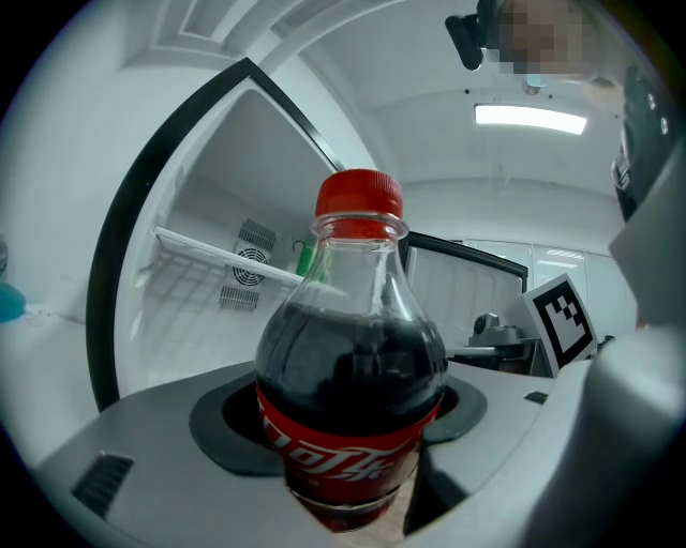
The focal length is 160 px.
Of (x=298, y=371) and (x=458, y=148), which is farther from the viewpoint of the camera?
(x=458, y=148)

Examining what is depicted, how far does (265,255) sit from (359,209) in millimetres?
324

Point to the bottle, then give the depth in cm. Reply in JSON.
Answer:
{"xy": [354, 365], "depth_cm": 7.1}

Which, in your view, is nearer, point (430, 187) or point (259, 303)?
point (259, 303)

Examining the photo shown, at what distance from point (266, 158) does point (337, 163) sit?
101mm

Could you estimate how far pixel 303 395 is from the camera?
0.232 ft

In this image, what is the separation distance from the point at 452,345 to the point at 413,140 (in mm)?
2516

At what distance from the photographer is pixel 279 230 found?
37.7 centimetres

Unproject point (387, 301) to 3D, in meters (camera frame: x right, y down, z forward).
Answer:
(0.026, 0.014, 0.087)

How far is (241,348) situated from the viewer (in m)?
0.325

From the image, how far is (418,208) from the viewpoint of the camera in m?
2.413

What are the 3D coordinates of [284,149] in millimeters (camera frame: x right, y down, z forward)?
(-72, -162, 170)

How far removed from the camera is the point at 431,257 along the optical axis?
35.1cm

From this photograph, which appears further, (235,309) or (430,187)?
(430,187)

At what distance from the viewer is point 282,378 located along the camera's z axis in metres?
0.075

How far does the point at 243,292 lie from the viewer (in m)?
0.323

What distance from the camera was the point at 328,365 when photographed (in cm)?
7.2

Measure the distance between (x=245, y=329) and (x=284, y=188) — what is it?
0.312 metres
